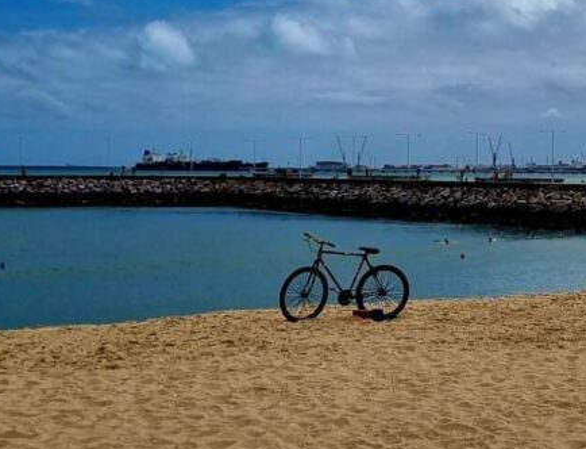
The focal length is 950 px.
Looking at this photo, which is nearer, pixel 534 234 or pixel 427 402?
pixel 427 402

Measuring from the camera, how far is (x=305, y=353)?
36.1ft

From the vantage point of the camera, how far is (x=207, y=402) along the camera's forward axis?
8.41m

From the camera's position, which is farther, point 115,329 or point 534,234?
point 534,234

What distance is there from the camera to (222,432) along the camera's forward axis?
24.1ft

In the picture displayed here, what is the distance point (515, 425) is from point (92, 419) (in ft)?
11.2

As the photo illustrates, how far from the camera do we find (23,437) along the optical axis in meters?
7.36

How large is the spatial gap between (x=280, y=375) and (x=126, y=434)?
8.38 ft

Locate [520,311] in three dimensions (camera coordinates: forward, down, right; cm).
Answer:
(1489, 140, 364)

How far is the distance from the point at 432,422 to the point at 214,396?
219 cm

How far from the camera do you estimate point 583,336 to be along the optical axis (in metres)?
11.8

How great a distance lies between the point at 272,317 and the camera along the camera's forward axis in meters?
15.1

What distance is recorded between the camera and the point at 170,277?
31283 mm

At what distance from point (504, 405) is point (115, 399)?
3.45 metres

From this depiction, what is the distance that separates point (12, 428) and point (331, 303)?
9.91 meters

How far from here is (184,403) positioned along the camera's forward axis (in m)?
8.38

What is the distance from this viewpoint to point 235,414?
7887 mm

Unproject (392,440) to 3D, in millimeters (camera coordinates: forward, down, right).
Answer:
(6923, 1595, 736)

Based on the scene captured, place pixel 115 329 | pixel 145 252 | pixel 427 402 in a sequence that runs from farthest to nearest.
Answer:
pixel 145 252
pixel 115 329
pixel 427 402

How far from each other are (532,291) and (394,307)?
1294 centimetres

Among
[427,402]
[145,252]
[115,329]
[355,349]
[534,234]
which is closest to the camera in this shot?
[427,402]

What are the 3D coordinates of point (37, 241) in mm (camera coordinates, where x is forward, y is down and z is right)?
(48038, 895, -12496)

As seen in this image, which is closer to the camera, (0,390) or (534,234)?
(0,390)
